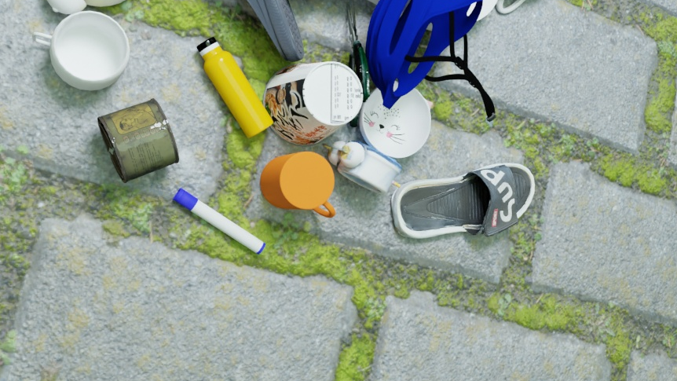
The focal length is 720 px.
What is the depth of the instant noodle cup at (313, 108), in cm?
100.9
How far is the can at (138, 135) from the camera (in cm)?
92.3
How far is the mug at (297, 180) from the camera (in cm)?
100.8
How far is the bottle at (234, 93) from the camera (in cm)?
100.1
